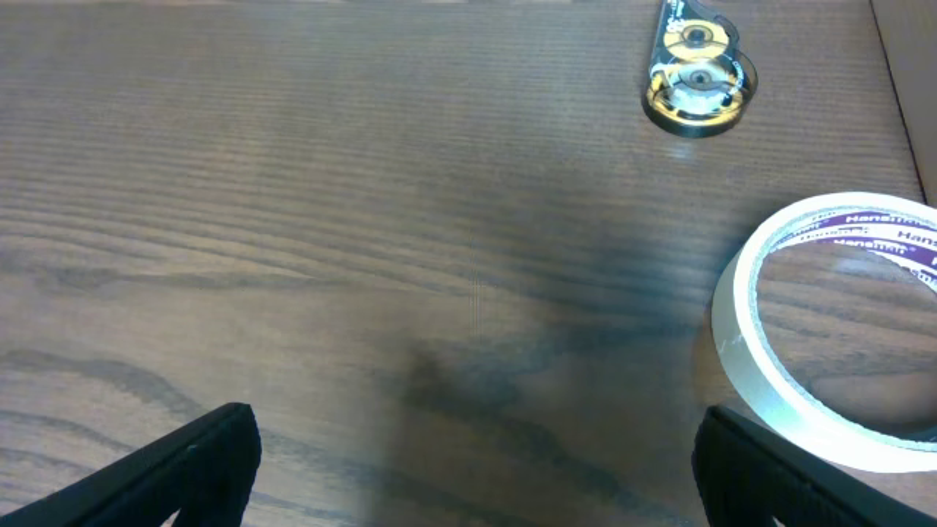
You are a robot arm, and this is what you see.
Suppose the image were accidentally flipped horizontally. Would the white tape roll then show up to the left or right of the black-and-yellow correction tape dispenser?
left
Which is nearer to bumping into the bottom border of the picture: the black-and-yellow correction tape dispenser or the white tape roll?
the white tape roll
Filling the blank in 'the white tape roll is to the ___ of the black-and-yellow correction tape dispenser', which word makes it false, right or left?
left
If the photo were a map with north at the top, would the white tape roll be north of the black-and-yellow correction tape dispenser?
no
